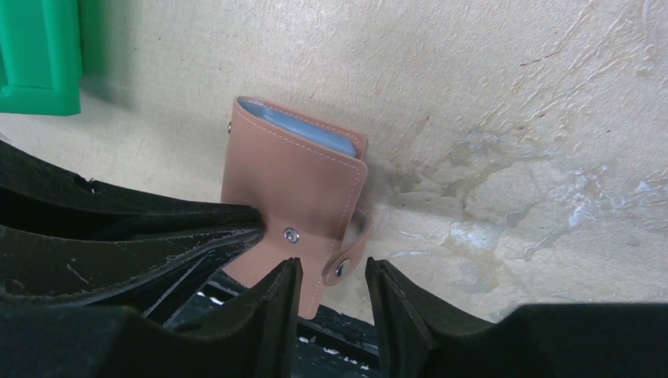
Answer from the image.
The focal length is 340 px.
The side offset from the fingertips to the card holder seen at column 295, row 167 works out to 19 mm left.
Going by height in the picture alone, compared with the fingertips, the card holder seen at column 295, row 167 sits higher.
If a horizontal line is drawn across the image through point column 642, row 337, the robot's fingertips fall above it.
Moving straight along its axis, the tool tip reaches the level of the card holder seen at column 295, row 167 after 37 mm.
